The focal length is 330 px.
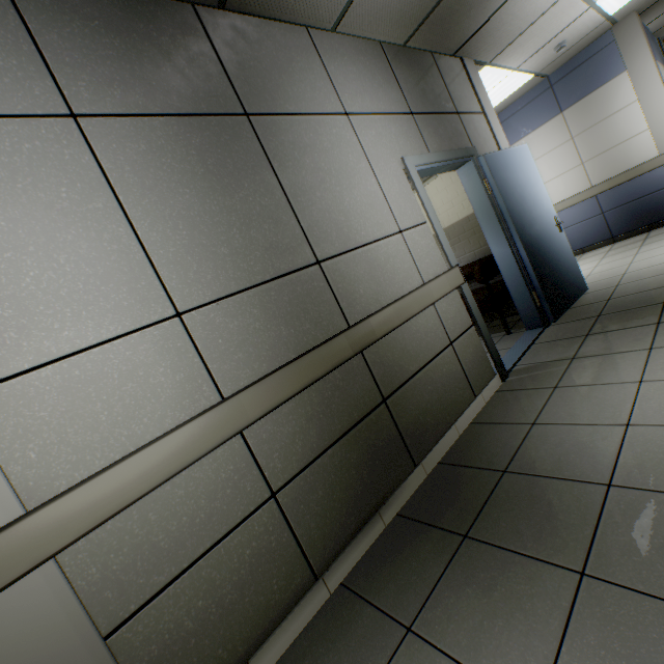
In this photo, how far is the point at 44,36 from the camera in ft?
4.93

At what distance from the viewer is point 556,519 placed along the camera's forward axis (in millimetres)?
1515

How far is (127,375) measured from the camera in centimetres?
142

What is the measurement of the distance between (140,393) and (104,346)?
0.25 metres

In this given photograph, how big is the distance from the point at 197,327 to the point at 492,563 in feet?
5.64

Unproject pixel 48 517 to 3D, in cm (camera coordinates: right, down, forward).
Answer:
(-99, 64, 115)

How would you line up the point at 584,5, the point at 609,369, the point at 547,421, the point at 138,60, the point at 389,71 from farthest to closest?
the point at 584,5
the point at 389,71
the point at 609,369
the point at 547,421
the point at 138,60

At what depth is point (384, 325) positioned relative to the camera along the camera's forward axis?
2279 millimetres

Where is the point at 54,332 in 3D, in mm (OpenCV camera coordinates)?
(-1092, 2, 1307)

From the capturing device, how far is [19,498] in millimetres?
1146

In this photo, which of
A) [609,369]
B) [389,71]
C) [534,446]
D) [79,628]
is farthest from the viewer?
[389,71]

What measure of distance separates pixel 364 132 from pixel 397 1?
1109 millimetres

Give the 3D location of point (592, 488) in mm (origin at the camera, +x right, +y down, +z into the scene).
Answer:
(1241, 743, 1579)

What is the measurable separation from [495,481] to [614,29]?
7437 mm

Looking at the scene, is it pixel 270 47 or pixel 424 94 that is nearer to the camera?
pixel 270 47

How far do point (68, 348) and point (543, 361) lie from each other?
11.3ft

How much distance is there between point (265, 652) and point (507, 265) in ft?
12.9

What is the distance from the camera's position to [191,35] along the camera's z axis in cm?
195

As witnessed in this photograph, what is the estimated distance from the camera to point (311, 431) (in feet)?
6.08

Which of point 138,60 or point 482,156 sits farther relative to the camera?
point 482,156

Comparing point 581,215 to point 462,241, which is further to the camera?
point 581,215

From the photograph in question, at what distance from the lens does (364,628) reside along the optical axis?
4.75 feet

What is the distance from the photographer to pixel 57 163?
56.4 inches
